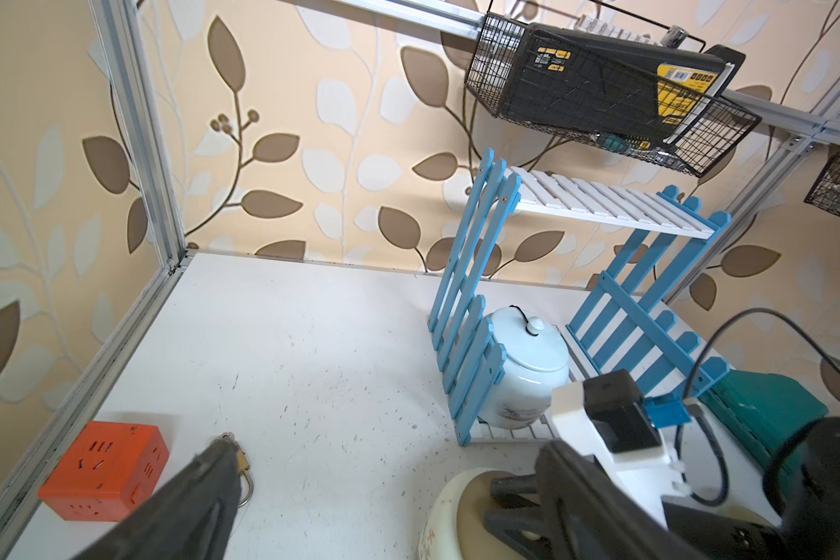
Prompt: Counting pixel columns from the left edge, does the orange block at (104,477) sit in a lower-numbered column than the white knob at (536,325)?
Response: yes

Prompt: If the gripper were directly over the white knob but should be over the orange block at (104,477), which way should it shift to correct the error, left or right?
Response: left

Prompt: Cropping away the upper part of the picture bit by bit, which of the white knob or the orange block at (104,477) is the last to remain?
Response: the orange block

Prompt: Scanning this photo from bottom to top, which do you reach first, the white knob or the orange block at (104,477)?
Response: the orange block

